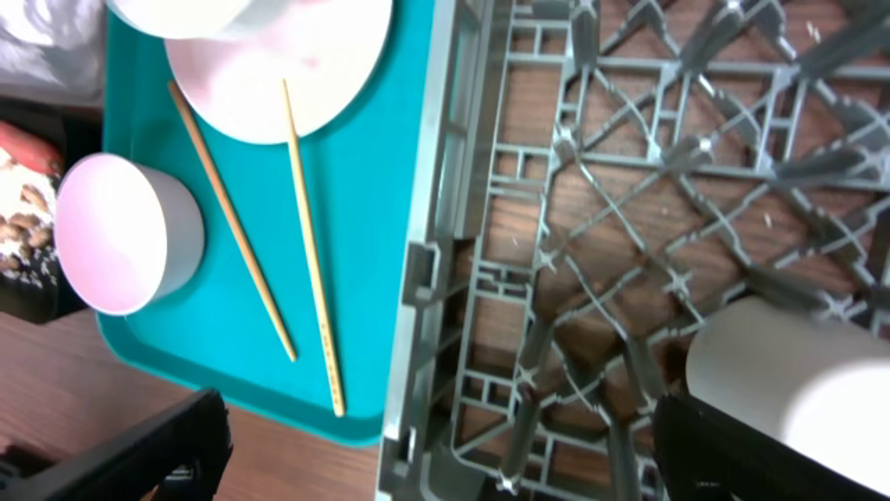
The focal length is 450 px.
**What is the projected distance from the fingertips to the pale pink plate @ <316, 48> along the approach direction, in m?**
0.270 m

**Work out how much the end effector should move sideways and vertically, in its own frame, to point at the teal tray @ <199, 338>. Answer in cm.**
20.3 cm left, 15.3 cm down

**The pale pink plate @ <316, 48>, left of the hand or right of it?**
left

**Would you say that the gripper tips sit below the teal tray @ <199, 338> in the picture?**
yes

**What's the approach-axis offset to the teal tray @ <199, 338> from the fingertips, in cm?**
23.6 cm

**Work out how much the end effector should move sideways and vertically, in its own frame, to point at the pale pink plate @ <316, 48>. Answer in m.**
0.089 m left, 0.068 m up

